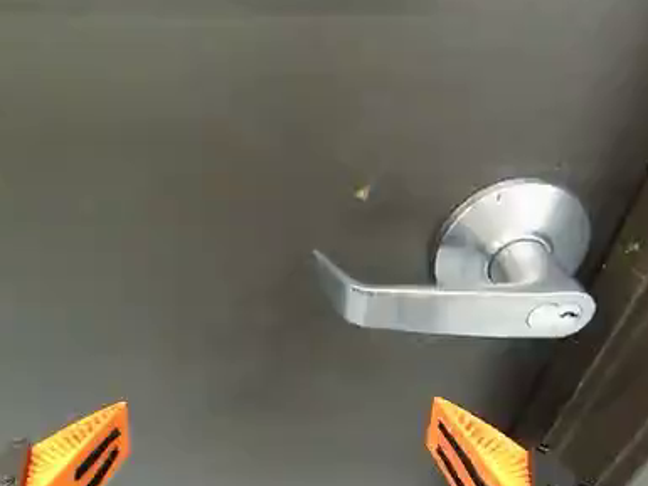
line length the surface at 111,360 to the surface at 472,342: 27.9 cm
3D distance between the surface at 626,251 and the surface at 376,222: 14.2 cm
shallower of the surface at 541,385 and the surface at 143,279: The surface at 143,279
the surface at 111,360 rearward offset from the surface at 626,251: 4.1 cm
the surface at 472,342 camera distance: 29.9 cm
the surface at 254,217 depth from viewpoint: 25.4 cm
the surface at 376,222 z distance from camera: 25.9 cm
